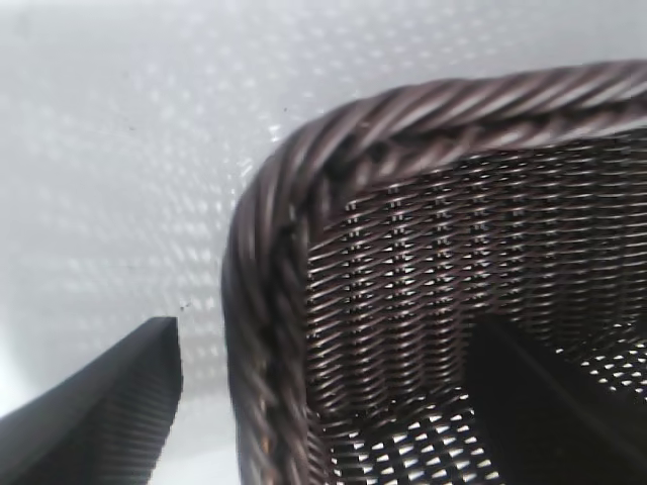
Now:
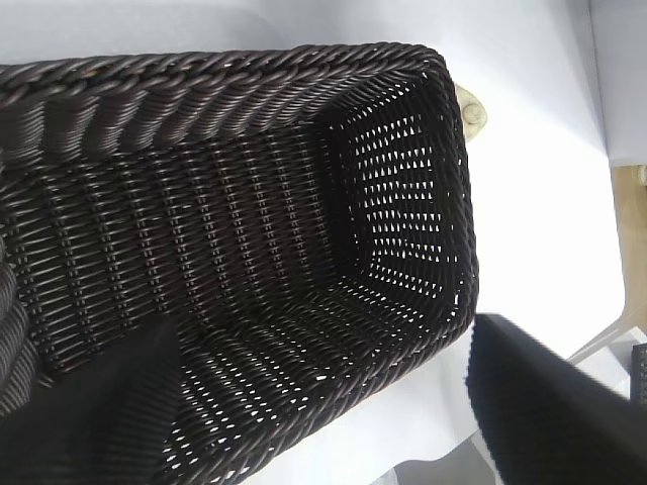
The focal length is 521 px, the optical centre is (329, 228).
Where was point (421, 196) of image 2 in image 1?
out of view
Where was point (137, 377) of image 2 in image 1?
on the gripper
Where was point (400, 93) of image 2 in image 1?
out of view
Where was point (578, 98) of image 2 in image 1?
out of view
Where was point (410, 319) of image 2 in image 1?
out of view
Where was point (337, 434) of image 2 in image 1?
hidden
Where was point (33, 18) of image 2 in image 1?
out of view
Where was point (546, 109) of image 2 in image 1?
out of view
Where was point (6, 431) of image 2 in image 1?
on the gripper
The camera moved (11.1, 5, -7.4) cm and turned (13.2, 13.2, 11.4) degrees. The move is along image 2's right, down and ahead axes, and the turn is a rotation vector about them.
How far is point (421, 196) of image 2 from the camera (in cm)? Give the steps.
Same point in image 1: out of view, so can't triangulate
Depth by eye ≈ 34.5 cm
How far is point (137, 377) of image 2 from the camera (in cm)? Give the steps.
Same point in image 1: it moves with the camera, so can't triangulate
Depth by eye ≈ 9.4 cm
